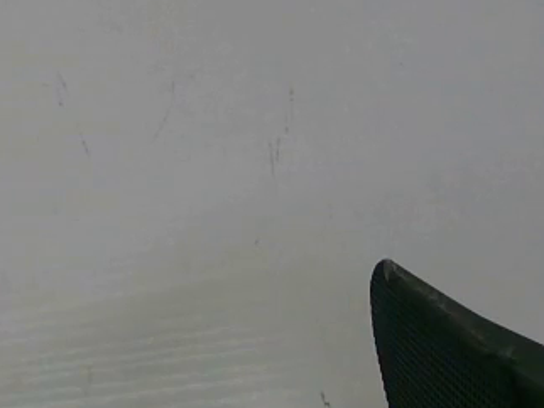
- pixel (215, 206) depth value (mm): 262
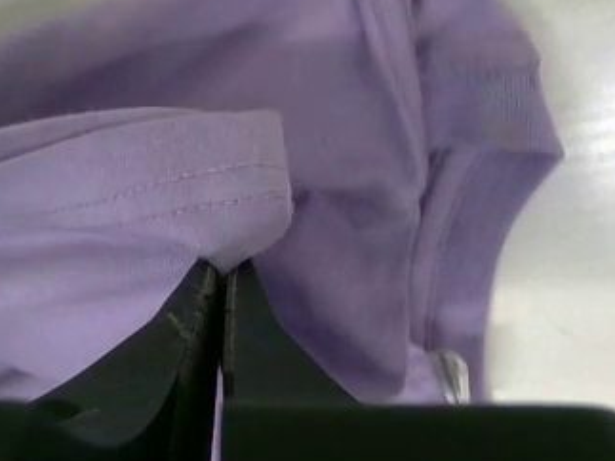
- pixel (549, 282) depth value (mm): 212
